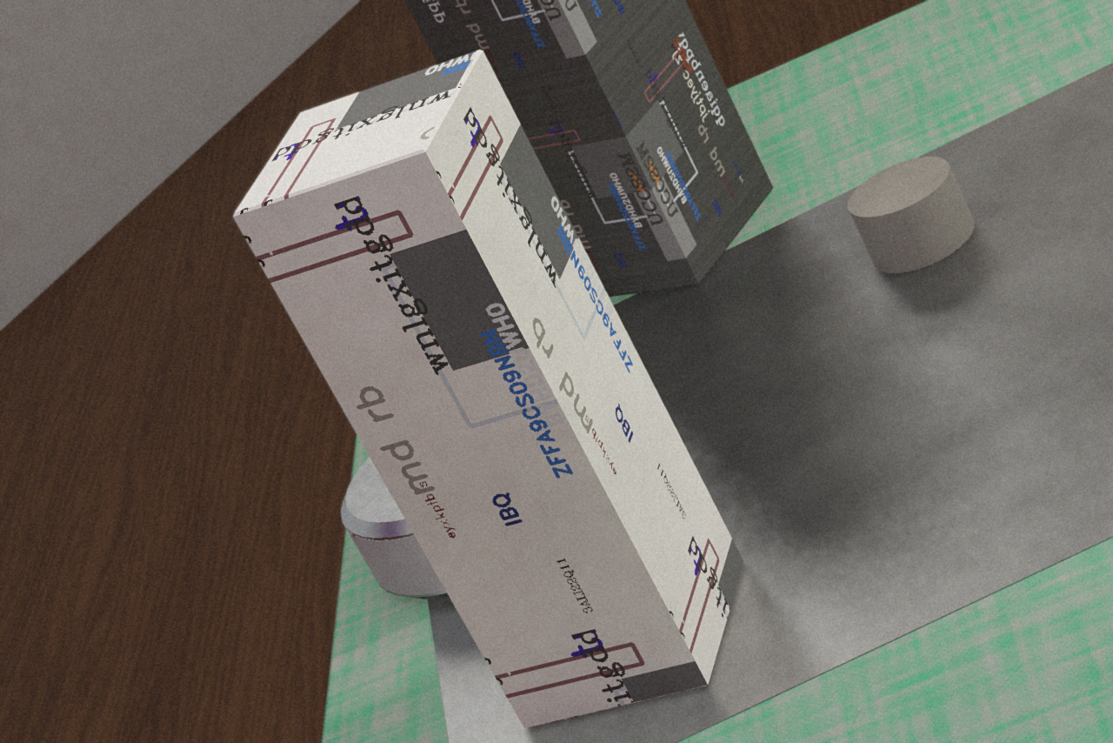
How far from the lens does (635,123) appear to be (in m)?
1.104

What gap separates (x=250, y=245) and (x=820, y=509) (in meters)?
0.226

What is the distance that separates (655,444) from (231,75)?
3.442 meters

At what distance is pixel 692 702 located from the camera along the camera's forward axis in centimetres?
87.1

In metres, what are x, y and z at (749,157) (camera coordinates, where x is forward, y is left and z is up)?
(1.163, -0.080, 0.089)

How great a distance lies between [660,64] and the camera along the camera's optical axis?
1.121 m

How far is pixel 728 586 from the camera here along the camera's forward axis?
909 millimetres

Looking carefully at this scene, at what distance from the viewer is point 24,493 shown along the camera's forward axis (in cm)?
334.7

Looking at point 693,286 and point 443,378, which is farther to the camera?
point 693,286

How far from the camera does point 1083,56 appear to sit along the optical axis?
1.150 m

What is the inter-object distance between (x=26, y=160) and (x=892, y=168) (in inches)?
118.57

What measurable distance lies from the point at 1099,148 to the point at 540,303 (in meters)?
0.323

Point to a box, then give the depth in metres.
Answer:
(496,391), 0.832 metres

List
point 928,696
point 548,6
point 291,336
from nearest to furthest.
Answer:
point 928,696 < point 548,6 < point 291,336

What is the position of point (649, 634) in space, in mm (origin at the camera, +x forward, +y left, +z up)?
(868, -29, -81)

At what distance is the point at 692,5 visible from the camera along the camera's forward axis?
3753mm

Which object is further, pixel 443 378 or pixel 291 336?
pixel 291 336

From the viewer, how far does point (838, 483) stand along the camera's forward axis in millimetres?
945
